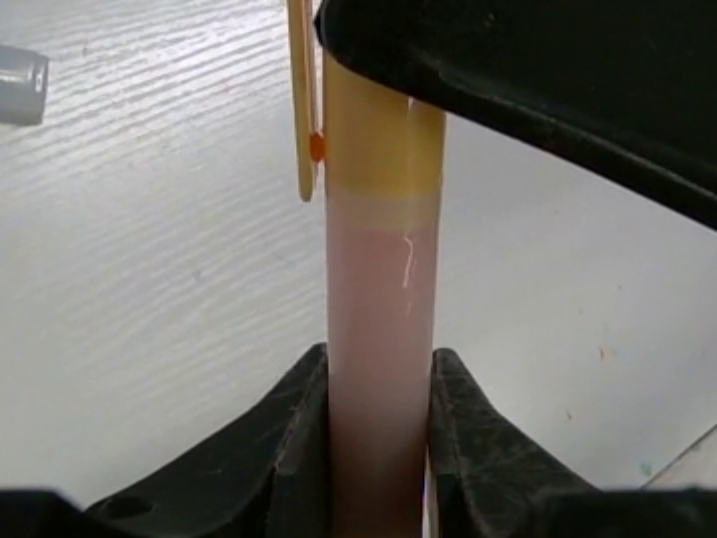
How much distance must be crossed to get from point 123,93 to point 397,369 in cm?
23.9

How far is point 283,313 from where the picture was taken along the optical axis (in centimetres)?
32.2

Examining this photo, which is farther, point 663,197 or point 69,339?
point 69,339

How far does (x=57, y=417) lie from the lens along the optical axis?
0.283m

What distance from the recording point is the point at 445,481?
8.3cm

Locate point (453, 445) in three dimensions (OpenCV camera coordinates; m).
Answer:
(0.011, 0.021, 0.093)

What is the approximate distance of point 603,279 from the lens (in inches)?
15.46

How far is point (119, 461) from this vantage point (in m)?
0.289

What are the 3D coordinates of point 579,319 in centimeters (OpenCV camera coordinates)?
(11.0, 2.5, 38.2)

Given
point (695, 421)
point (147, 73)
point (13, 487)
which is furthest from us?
point (695, 421)

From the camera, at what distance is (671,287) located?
1.346 ft

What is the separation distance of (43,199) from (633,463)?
0.970 ft

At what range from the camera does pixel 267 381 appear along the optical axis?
1.035ft

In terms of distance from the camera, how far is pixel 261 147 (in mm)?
329

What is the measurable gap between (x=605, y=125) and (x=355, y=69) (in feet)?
0.085

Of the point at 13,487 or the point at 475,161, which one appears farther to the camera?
the point at 475,161

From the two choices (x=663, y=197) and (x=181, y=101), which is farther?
(x=181, y=101)

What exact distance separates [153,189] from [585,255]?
8.33 inches

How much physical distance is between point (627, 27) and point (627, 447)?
1.139 ft

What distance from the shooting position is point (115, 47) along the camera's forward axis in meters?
0.311

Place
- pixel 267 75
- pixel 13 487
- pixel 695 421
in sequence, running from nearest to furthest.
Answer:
1. pixel 13 487
2. pixel 267 75
3. pixel 695 421

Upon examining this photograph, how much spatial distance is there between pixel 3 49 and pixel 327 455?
24.9 cm

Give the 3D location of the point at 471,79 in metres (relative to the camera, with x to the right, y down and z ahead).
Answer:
(0.011, -0.019, 0.077)
